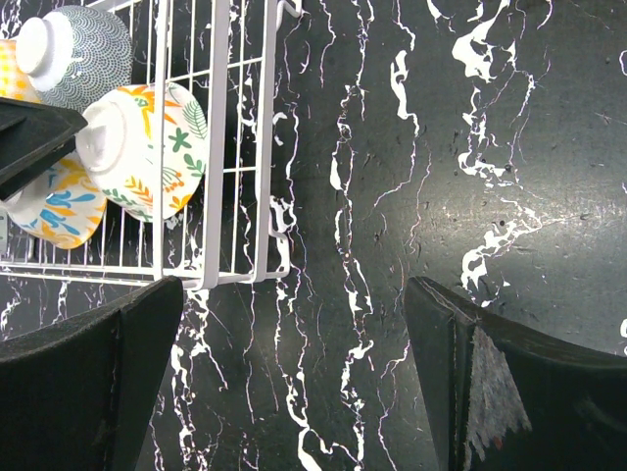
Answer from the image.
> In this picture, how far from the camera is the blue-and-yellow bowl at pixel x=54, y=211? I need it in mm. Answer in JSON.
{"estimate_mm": 341}
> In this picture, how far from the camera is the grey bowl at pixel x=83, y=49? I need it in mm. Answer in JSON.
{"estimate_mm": 327}
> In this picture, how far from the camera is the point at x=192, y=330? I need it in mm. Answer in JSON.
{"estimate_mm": 372}
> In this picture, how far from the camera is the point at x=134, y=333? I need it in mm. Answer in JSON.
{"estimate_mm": 106}
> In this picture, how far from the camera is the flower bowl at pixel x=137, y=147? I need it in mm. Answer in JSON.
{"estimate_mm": 281}
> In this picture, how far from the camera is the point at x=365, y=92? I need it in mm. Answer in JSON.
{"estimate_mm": 300}
